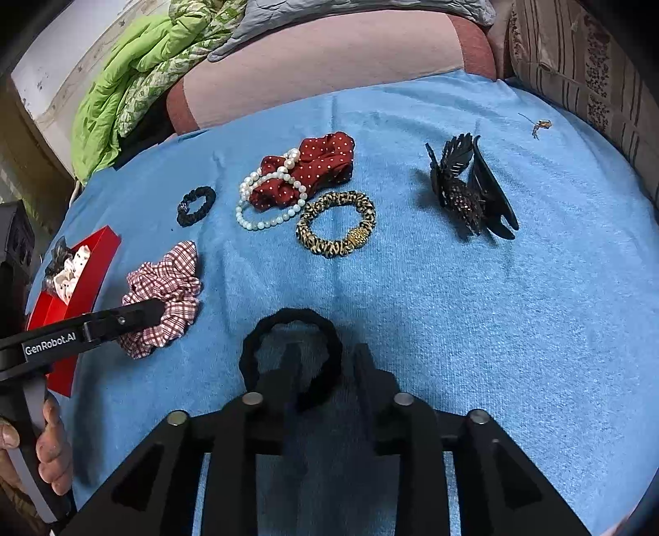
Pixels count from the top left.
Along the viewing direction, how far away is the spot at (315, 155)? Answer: 200 mm
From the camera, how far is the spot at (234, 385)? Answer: 130 mm
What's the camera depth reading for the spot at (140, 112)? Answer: 419 mm
